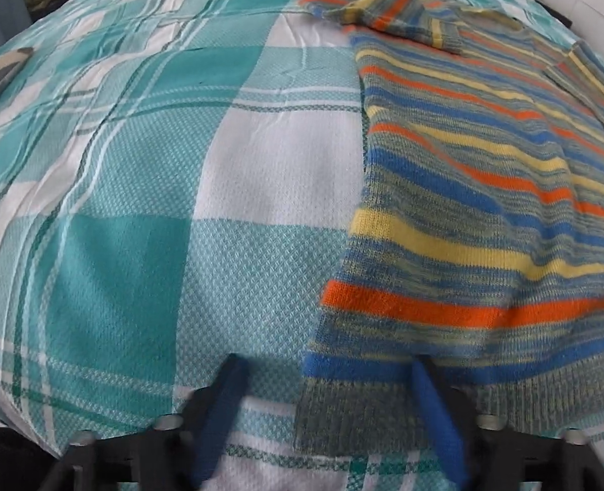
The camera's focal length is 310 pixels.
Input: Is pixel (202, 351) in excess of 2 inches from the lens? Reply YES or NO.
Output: YES
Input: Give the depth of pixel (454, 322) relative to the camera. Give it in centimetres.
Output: Pixel (454, 322) sits about 11 centimetres away.
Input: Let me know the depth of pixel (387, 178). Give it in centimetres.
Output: I'd estimate 12 centimetres.
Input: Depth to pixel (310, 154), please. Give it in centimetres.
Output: Somewhere near 14 centimetres.
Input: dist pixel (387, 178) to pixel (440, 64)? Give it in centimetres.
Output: Estimated: 15 centimetres.
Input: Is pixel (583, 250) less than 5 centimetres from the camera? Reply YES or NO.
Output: NO
